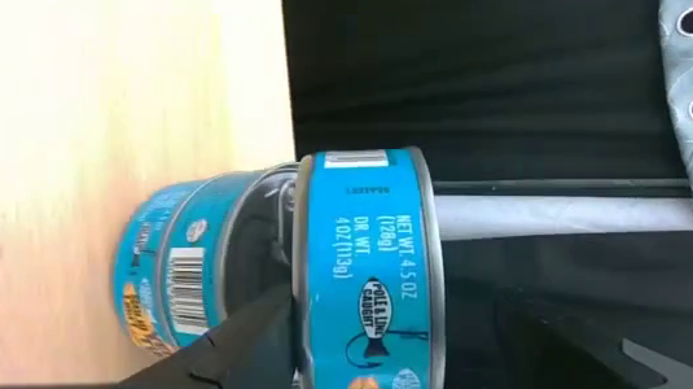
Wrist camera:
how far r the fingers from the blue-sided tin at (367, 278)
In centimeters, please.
2.0

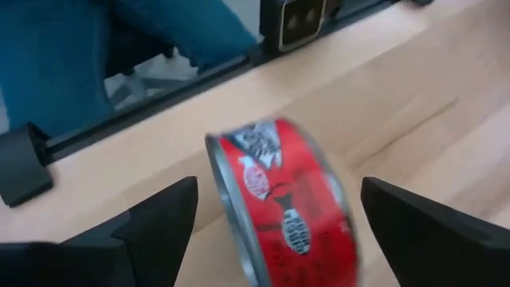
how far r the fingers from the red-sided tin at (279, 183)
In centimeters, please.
3.4

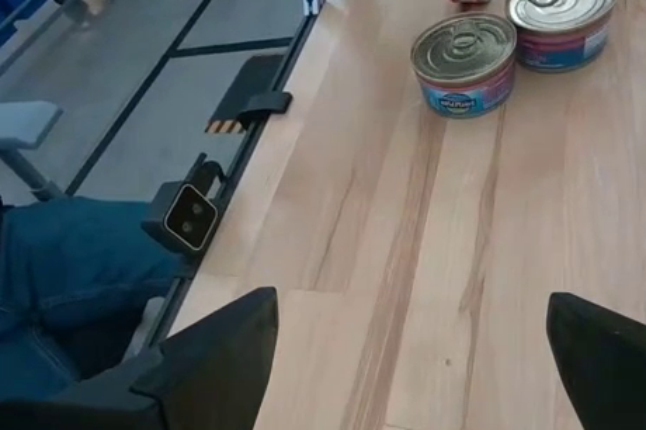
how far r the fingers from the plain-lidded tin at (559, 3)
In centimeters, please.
35.1

